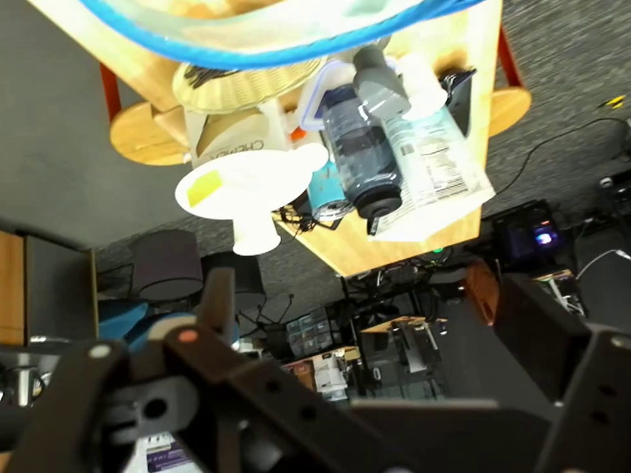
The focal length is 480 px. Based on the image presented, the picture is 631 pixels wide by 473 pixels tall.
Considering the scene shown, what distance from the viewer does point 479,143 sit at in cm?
142.7

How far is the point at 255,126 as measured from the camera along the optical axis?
779mm

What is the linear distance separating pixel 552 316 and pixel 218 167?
615 millimetres

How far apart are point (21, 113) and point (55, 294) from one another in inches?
65.66

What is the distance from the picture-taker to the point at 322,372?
6.78m

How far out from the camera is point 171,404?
0.11 m

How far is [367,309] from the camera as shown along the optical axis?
6.63 m

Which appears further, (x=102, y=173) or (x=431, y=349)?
(x=431, y=349)

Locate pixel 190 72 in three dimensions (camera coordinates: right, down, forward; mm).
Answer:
(-182, -239, 690)

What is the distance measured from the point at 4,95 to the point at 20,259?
1.54 metres

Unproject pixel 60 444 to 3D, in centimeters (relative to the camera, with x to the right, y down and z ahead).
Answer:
(-4.3, 3.5, 7.8)

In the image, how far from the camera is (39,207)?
2.95m

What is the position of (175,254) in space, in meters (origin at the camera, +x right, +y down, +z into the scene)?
(-1.148, 0.148, 3.865)

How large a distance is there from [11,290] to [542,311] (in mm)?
3556

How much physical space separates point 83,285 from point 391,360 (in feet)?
14.19

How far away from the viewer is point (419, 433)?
0.09 m

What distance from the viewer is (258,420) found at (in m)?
0.08

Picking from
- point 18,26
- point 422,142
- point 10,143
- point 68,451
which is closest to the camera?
point 68,451

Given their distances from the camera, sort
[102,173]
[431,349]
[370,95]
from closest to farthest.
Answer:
[370,95] < [102,173] < [431,349]

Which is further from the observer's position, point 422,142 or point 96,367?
point 422,142

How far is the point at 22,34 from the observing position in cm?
177.0

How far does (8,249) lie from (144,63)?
3.04 meters

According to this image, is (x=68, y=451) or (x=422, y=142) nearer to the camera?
(x=68, y=451)
